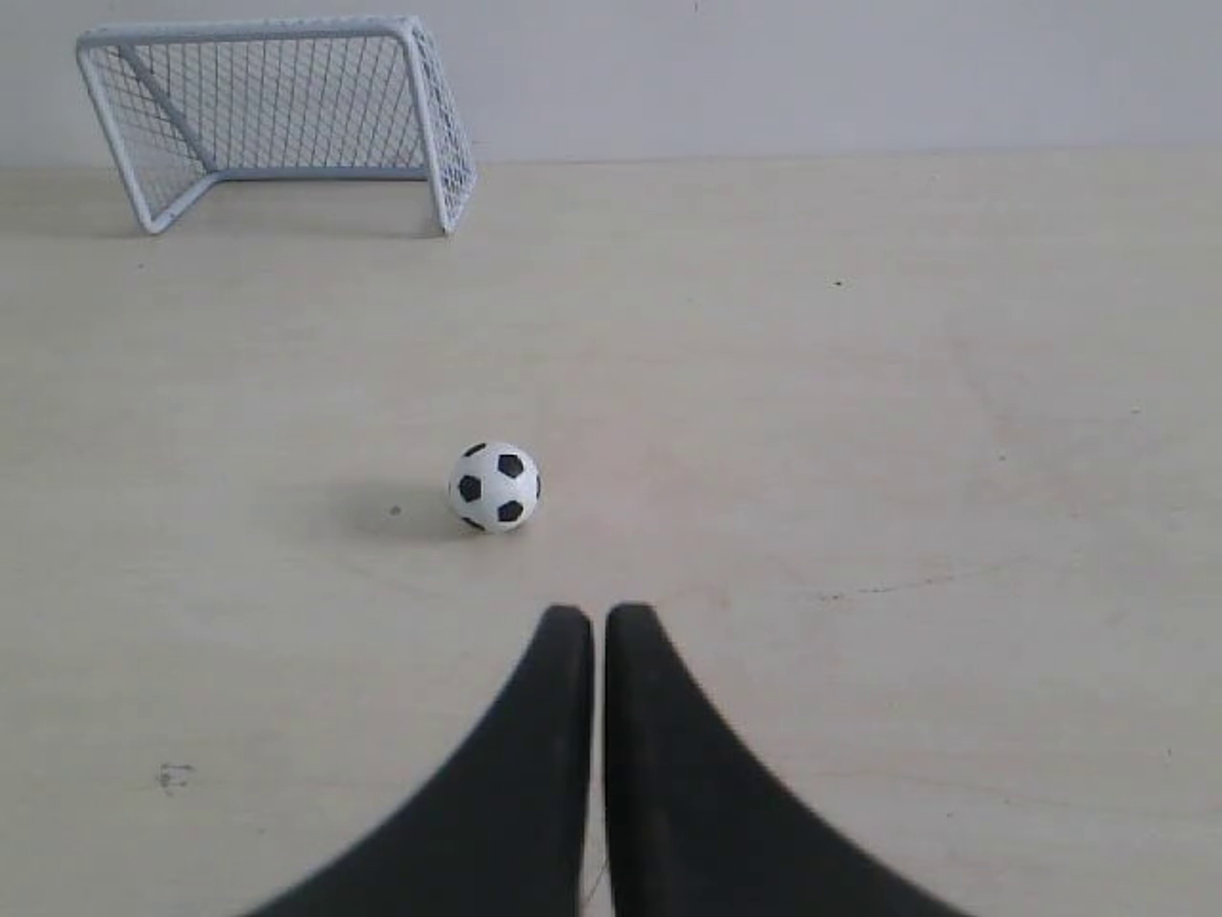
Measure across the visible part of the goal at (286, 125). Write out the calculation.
Physical size ≈ 21.4 cm
Edge pixels: (102, 125), (461, 125)
Apparent size = 461 - 102 = 359 px
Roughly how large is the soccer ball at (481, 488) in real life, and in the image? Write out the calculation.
Physical size ≈ 3.4 cm
Edge pixels: (449, 488), (539, 488)
Apparent size = 539 - 449 = 90 px
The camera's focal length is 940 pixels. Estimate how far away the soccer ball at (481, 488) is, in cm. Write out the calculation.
Depth = focal length * physical size / apparent size = 940 * 3.4 / 90 = 35.5 cm
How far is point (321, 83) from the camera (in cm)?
62.7
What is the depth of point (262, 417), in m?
0.453
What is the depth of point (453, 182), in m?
0.602
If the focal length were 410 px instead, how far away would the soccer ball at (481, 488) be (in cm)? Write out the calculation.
Depth = focal length * physical size / apparent size = 410 * 3.4 / 90 = 15.5 cm
